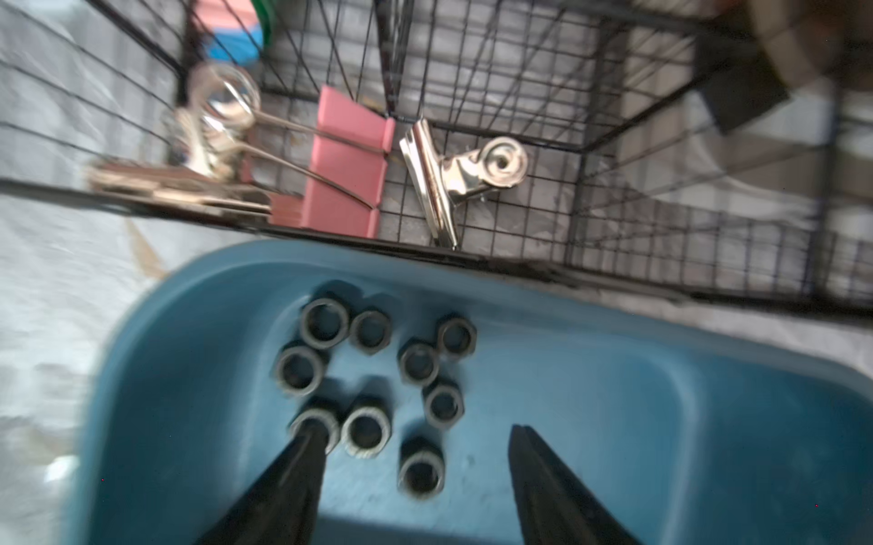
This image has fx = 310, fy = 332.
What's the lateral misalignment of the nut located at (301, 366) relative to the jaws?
Left 54 mm

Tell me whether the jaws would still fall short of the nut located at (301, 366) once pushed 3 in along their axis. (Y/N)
N

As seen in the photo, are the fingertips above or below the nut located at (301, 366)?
Below

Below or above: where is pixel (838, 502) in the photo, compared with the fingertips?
Below

